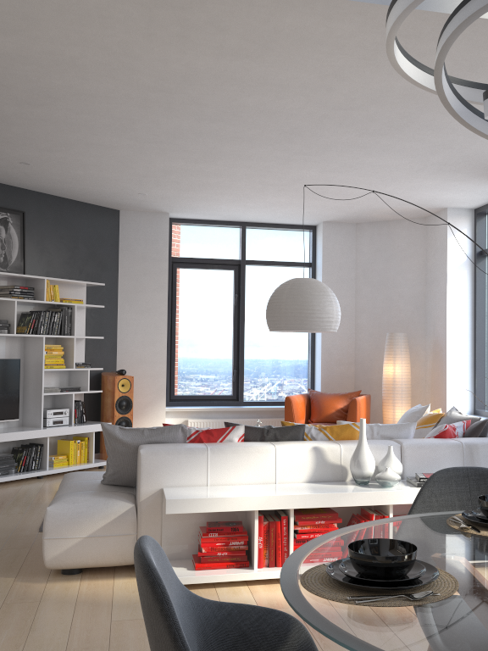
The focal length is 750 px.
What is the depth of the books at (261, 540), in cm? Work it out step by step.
Edge pixels: (262, 514), (261, 568)
Real size ≈ 31.0 cm
Apparent size = sqrt((262 - 261)^2 + (568 - 514)^2) = 54 px
Distance from the camera = focal length * real size / apparent size = 750 * 31.0 / 54 = 430.6 cm
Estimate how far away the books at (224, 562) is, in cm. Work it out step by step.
Edge pixels: (192, 561), (248, 561)
Real size ≈ 32.4 cm
Apparent size = 248 - 192 = 56 px
Distance from the camera = focal length * real size / apparent size = 750 * 32.4 / 56 = 433.9 cm
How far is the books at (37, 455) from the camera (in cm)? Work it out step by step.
Edge pixels: (36, 443), (36, 470)
Real size ≈ 27.6 cm
Apparent size = 470 - 443 = 27 px
Distance from the camera = focal length * real size / apparent size = 750 * 27.6 / 27 = 766.7 cm
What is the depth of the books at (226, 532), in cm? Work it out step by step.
Edge pixels: (198, 532), (247, 531)
Real size ≈ 28.0 cm
Apparent size = sqrt((247 - 198)^2 + (532 - 531)^2) = 49 px
Distance from the camera = focal length * real size / apparent size = 750 * 28.0 / 49 = 428.6 cm
